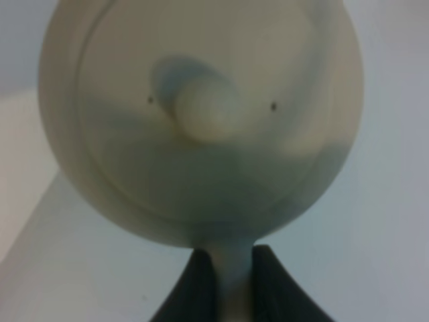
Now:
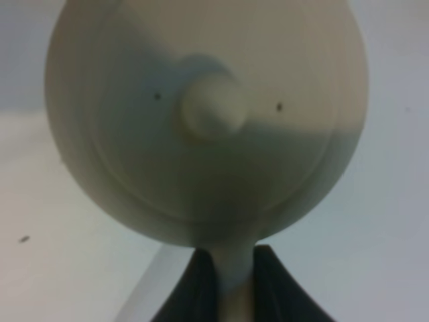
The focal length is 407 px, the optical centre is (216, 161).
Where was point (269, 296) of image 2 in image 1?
on the gripper
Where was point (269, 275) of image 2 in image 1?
on the gripper
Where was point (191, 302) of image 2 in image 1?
on the gripper
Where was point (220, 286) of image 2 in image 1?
on the gripper
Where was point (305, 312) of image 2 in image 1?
on the gripper
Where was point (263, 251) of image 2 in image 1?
on the gripper
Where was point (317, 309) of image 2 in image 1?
on the gripper
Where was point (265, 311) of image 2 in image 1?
on the gripper
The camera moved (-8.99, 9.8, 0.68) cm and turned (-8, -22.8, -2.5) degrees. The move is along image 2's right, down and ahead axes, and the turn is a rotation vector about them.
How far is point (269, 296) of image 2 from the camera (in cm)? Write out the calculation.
In image 1: it moves with the camera, so can't triangulate
Estimated depth ≈ 8.8 cm
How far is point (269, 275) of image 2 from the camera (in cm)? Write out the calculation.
In image 1: it moves with the camera, so can't triangulate
Estimated depth ≈ 9.6 cm
